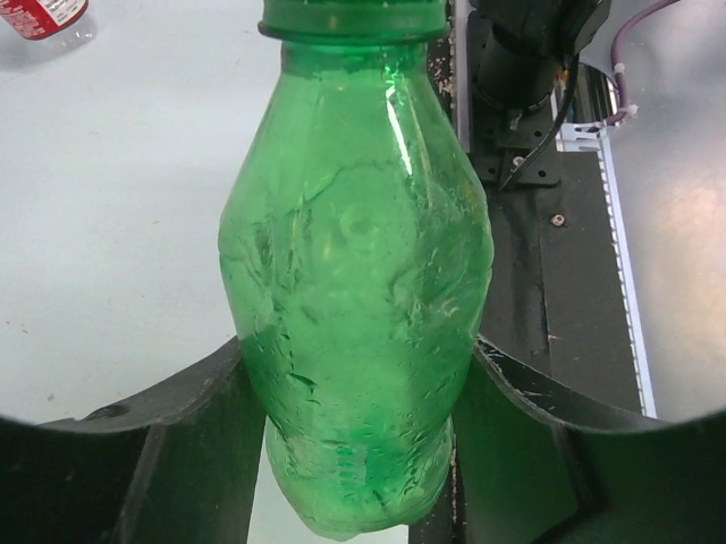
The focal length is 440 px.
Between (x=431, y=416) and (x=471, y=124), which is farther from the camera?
(x=471, y=124)

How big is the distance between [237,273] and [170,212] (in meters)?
0.302

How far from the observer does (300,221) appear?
0.079 metres

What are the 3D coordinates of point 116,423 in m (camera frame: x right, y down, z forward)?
(-0.038, 0.022, 0.066)

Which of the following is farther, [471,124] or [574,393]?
[471,124]

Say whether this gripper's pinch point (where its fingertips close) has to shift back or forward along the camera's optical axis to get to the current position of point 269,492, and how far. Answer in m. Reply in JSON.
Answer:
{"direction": "forward", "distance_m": 0.129}

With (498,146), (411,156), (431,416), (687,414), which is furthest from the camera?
(498,146)

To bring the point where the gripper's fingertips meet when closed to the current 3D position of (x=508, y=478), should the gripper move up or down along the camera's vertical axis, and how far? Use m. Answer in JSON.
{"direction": "down", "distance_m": 0.021}

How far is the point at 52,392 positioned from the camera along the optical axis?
30.4 centimetres

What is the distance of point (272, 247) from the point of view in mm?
82

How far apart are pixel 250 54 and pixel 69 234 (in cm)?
23.2

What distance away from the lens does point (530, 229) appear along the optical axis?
0.348 metres

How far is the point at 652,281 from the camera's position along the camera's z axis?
0.332 meters

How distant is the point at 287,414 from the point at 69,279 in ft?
1.025

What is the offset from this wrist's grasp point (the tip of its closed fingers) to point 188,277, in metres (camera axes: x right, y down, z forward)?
(-0.133, -0.016, 0.187)

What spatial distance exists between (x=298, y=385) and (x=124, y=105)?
0.411 meters

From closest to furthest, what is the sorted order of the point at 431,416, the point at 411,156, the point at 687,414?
the point at 411,156 → the point at 431,416 → the point at 687,414

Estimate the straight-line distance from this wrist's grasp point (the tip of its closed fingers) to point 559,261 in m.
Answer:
0.242

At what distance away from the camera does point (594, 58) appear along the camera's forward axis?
1.373 feet

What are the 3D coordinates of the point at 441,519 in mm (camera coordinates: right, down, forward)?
(47, 153, 275)

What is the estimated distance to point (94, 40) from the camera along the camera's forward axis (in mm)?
434

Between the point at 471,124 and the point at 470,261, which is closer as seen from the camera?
the point at 470,261

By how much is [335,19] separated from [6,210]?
16.27 inches

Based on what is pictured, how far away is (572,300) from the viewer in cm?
32.5

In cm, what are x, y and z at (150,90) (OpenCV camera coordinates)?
(-20.2, -17.3, 40.9)

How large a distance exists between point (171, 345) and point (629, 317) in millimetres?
331

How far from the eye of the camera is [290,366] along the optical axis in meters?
0.094
